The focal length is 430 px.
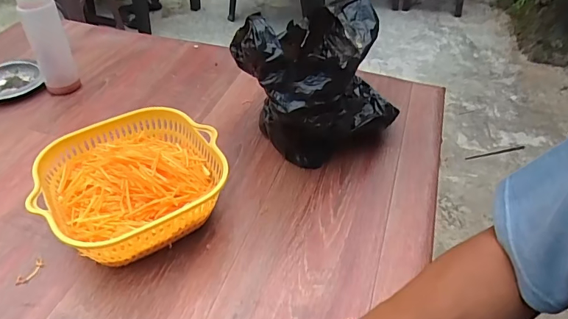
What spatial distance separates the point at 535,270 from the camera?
13.36 inches

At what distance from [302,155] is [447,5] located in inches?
94.40

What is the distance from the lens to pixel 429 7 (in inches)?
101.41

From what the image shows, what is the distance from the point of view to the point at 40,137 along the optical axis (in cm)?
55.0

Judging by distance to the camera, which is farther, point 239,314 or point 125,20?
point 125,20

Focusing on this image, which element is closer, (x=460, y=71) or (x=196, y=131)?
(x=196, y=131)

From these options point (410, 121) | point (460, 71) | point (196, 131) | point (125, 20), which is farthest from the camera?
point (125, 20)

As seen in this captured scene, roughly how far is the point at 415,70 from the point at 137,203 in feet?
6.181

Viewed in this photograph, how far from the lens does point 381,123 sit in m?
0.502

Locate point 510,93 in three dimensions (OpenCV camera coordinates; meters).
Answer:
(0.985, -0.293, 1.933)

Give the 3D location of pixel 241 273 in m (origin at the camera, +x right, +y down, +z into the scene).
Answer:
(-0.040, 0.106, 0.407)

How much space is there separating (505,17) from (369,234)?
8.070ft

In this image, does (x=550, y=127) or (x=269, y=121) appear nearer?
(x=269, y=121)

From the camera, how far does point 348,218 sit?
18.13 inches

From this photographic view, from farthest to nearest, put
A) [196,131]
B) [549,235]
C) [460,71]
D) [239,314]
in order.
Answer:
[460,71] → [196,131] → [239,314] → [549,235]

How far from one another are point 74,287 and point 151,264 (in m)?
0.070

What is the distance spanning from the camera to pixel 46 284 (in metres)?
0.392

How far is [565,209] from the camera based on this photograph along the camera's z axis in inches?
12.44

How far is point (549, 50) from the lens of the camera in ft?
6.815

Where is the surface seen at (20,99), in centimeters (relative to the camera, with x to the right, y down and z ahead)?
(-39.7, -9.0, 61.3)

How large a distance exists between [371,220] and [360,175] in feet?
0.225

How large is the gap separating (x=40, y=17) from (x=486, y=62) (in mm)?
2070

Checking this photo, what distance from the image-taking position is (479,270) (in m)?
0.359
